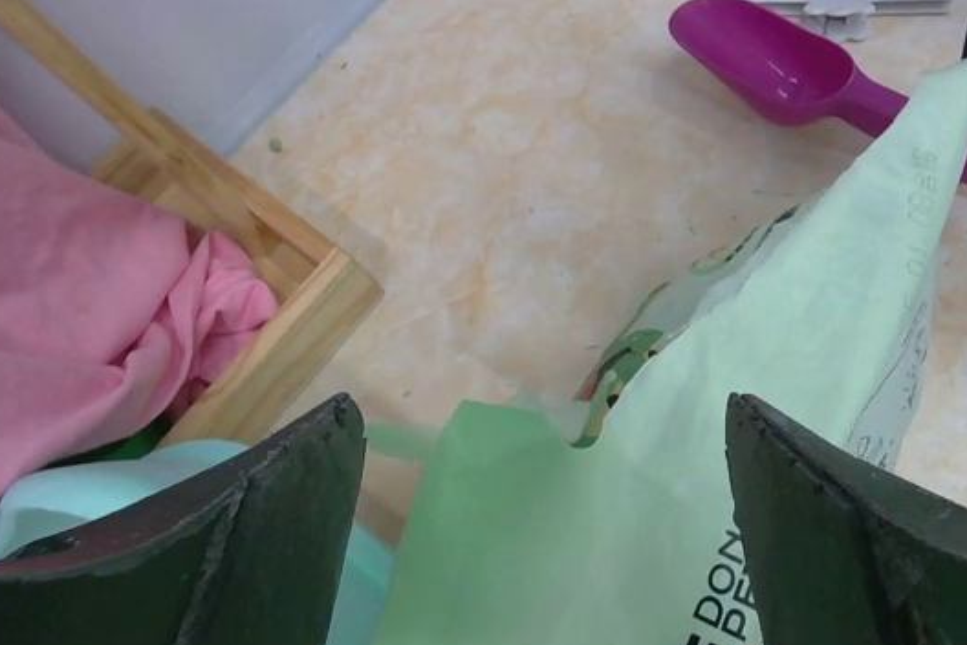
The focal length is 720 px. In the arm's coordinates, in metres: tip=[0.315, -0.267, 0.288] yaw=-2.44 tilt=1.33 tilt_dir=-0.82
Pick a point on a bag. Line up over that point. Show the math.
Bag: pixel (570, 618)
Spot straight below the gripper: (573, 450)
Gap right in the image ≈ -0.004 m
Gap up in the image ≈ -0.037 m
Image right, in the arm's axes = (cos(yaw), sin(yaw)) = (cos(-2.44), sin(-2.44)) = (-0.764, -0.645)
Image up, in the arm's axes = (-sin(yaw), cos(yaw)) = (0.645, -0.764)
Move = gap right × image right + gap up × image up = -0.004 × (-0.764, -0.645) + (-0.037) × (0.645, -0.764) = (-0.021, 0.031) m
Target = tip + move = (0.315, -0.267) + (-0.021, 0.031) = (0.294, -0.236) m
Length of the move = √((-0.021)² + 0.031²) = 0.037 m
Lined up already (within 0.02 m)? 0.037 ≥ 0.02, so no
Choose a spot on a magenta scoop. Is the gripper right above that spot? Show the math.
Magenta scoop: pixel (790, 72)
Spot straight below the gripper: (573, 450)
Gap right in the image ≈ 0.105 m
Gap up in the image ≈ 0.302 m
Image right, in the arm's axes = (cos(yaw), sin(yaw)) = (cos(-2.44), sin(-2.44)) = (-0.764, -0.645)
Image up, in the arm's axes = (-sin(yaw), cos(yaw)) = (0.645, -0.764)
Move = gap right × image right + gap up × image up = 0.105 × (-0.764, -0.645) + 0.302 × (0.645, -0.764) = (0.115, -0.298) m
Target = tip + move = (0.315, -0.267) + (0.115, -0.298) = (0.430, -0.565) m
Length of the move = √(0.115² + (-0.298)²) = 0.319 m
Lined up (within 0.02 m)? 0.319 ≥ 0.02, so no
